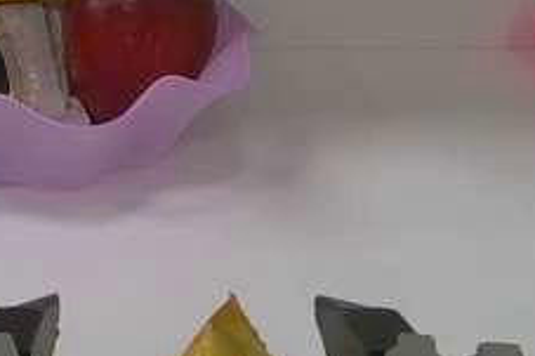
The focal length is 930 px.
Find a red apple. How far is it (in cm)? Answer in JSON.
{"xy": [135, 27], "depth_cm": 42.9}
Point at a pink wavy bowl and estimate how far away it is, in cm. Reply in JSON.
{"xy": [24, 123], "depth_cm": 36.4}
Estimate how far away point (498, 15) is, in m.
0.59
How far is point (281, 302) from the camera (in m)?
0.34
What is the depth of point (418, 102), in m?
0.51
